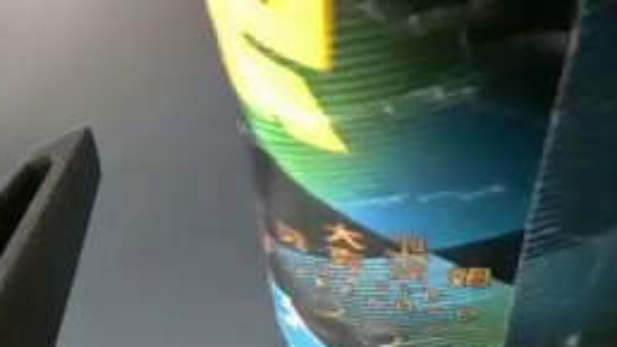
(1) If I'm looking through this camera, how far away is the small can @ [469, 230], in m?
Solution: 0.074 m or so.
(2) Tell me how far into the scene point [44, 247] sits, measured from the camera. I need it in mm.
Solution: About 100 mm from the camera.
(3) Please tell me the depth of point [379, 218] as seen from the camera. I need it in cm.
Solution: Somewhere near 7.5 cm.
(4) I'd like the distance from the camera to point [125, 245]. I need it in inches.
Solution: 7.9 in, roughly.
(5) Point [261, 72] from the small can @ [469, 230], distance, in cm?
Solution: ~2.5 cm
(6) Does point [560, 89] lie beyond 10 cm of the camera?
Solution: No.
